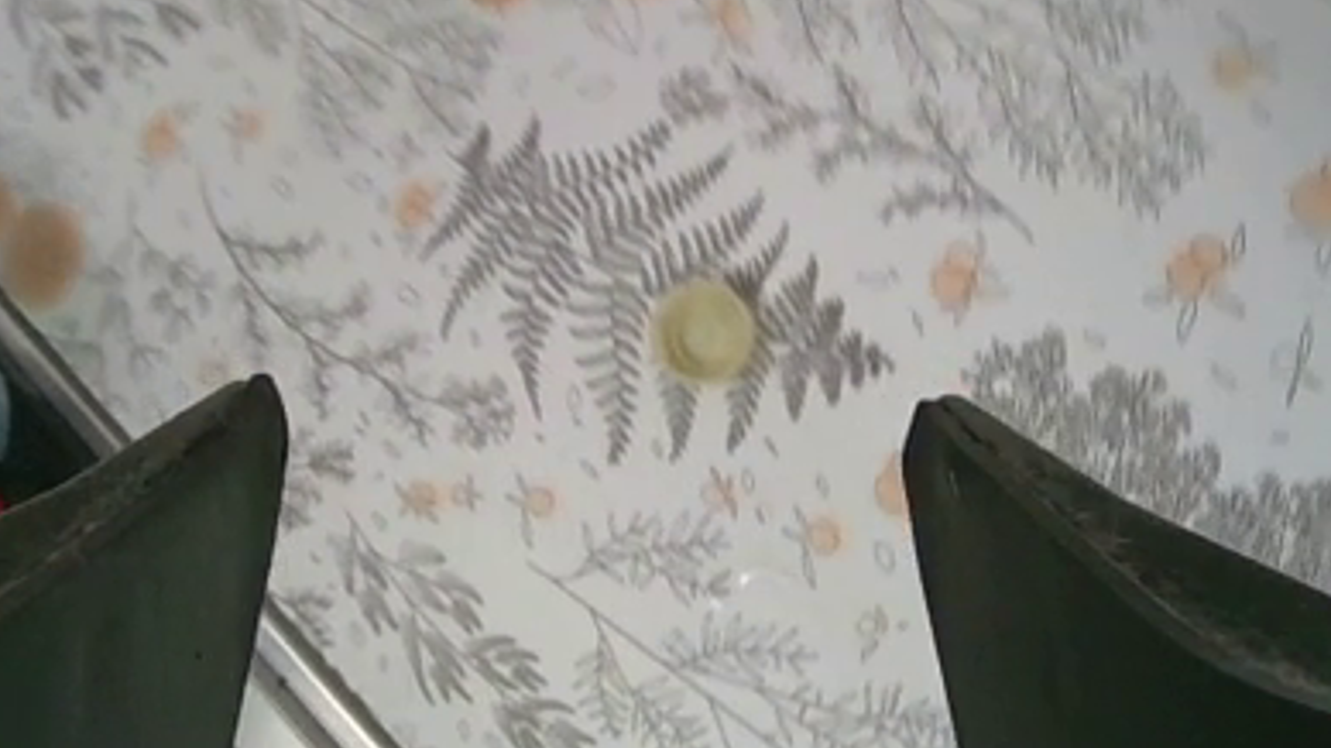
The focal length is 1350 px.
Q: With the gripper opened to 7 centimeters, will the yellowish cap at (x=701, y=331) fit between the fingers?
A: Yes
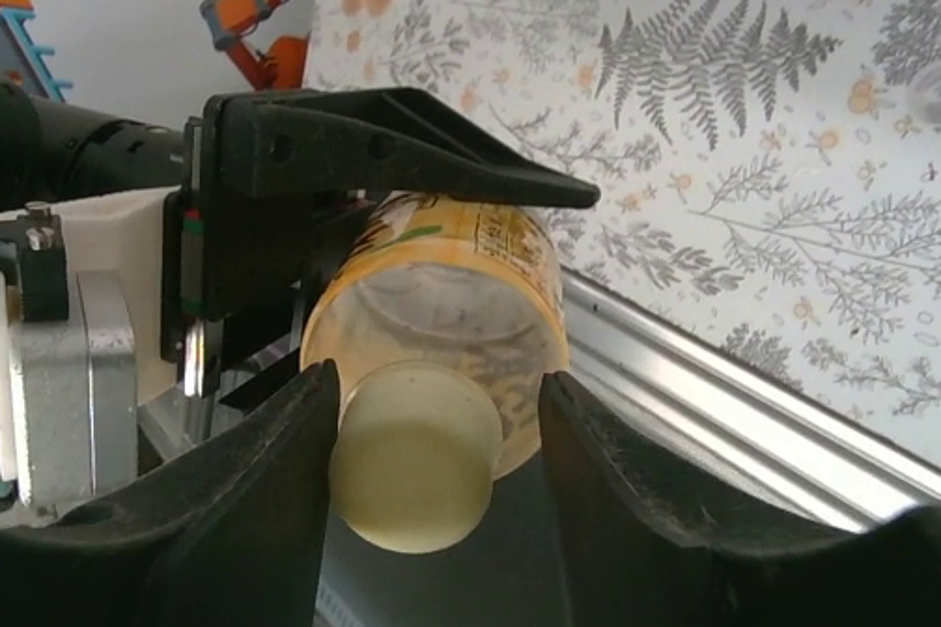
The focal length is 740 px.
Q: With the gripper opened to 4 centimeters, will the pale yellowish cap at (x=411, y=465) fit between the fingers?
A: Yes
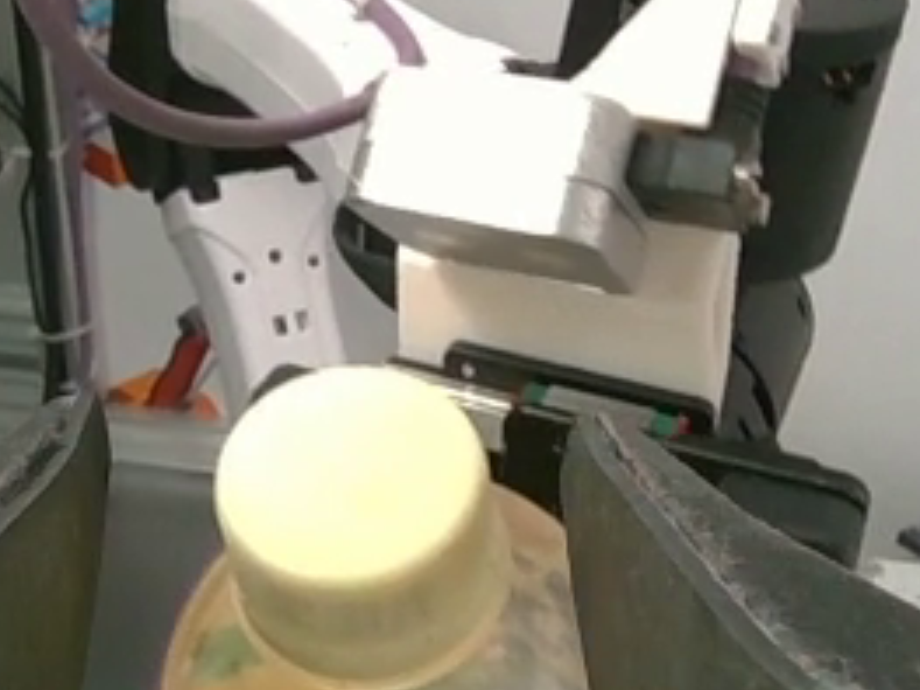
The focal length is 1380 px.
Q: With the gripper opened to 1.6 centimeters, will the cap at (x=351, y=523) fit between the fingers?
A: No
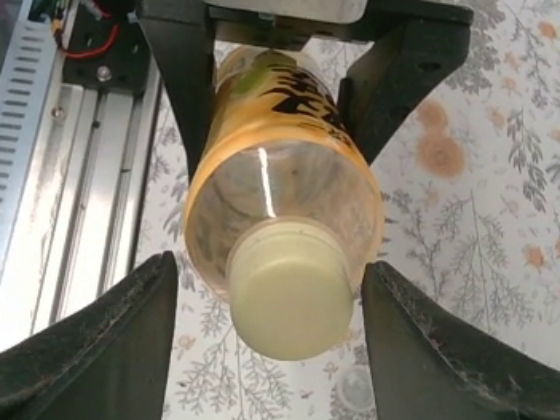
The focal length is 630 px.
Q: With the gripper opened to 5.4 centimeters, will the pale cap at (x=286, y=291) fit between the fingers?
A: Yes
